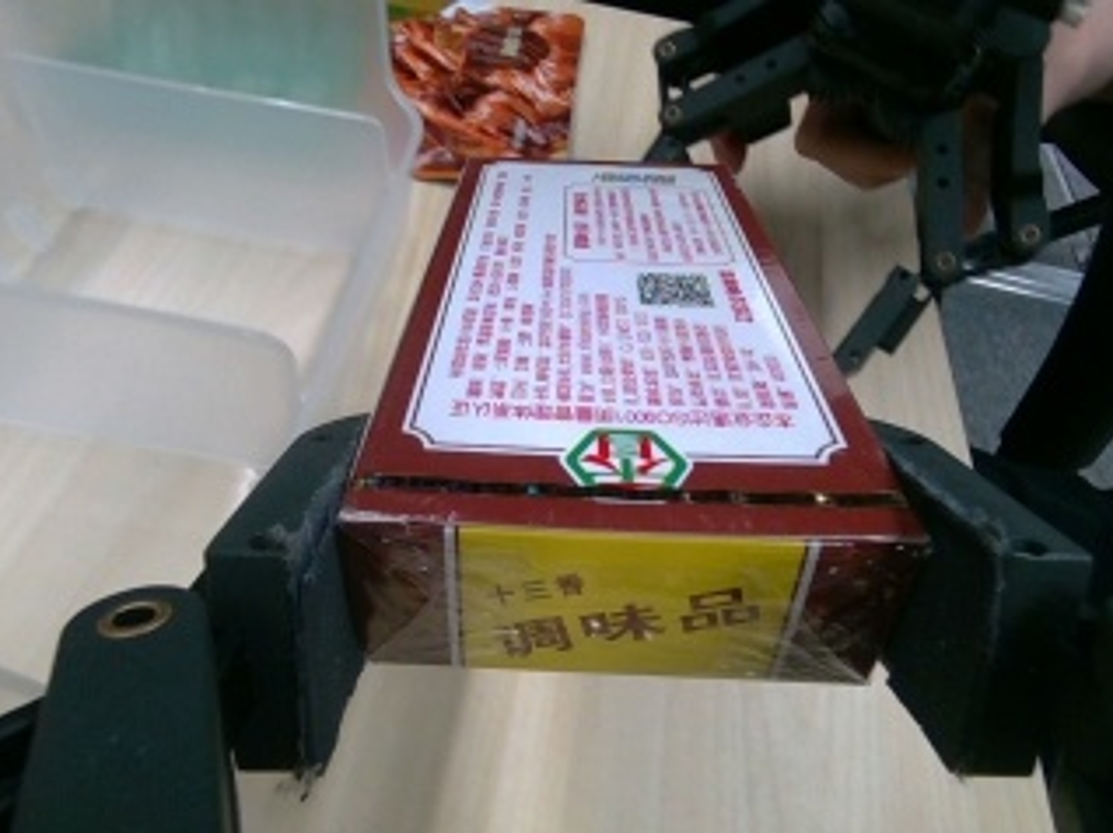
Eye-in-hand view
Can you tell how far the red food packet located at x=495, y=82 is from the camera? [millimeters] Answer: 367 millimeters.
